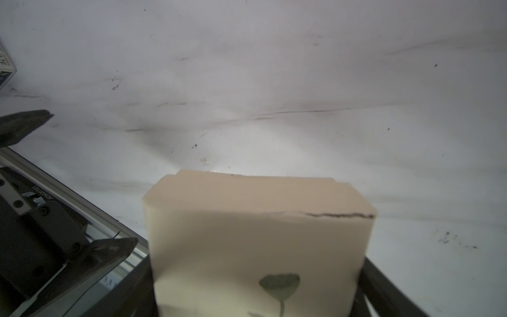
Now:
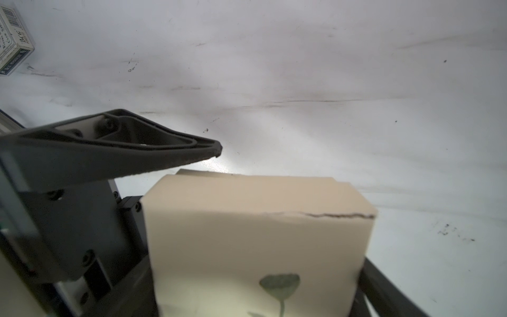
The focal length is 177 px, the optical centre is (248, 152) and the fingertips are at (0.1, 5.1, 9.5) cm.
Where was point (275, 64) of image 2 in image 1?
[261, 75]
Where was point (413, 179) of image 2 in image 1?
[409, 187]
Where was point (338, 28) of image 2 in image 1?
[324, 36]
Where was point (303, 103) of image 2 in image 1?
[292, 114]
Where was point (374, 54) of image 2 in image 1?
[363, 61]
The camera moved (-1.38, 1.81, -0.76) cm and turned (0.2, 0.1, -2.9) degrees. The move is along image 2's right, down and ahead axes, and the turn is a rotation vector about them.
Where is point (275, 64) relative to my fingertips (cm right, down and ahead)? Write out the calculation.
Match in image 1: (261, 75)
Lens distortion: small, but non-square pixels can throw off triangulation
Depth ≈ 22.1 cm
Right of the camera ≈ 3.5 cm
Down from the camera ≈ -10.3 cm
From the fingertips = (right, down, depth) - fingertips = (3.5, -10.3, 22.1) - (0.1, 5.1, 9.5) = (3.4, -15.4, 12.6) cm
Between the fingers? no
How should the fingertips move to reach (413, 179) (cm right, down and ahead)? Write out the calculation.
Match in image 1: (409, 187)
Lens distortion: small
Without the rotation = (409, 187) rotated by (-0.2, -0.1, 2.9) degrees = (407, 196)
Parallax in y = 196 - 179 = 17 px
Pixels from centre = 196 - 152 = 44 px
Depth = (focal length * move down - pixels from centre * move ahead) / parallax = (177 * 1.81 - 44 * (-0.76)) / 17 = (320.37 - (-33.44)) / 17 = 353.81 / 17 = 20.8 cm
Right of the camera ≈ 19.4 cm
Down from the camera ≈ 3.0 cm
From the fingertips = (right, down, depth) - fingertips = (19.4, 3.0, 20.8) - (0.1, 5.1, 9.5) = (19.3, -2.1, 11.3) cm
Between the fingers? no
